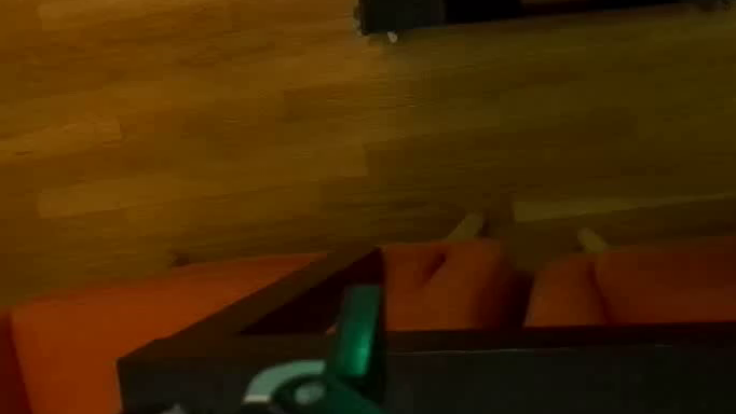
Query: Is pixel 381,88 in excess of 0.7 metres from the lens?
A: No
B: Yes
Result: B
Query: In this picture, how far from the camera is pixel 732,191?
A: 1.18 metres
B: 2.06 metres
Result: A
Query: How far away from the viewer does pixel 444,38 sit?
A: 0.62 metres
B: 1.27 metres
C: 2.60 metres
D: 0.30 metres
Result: B
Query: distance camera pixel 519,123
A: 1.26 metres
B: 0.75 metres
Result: A
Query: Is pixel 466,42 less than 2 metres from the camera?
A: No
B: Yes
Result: B
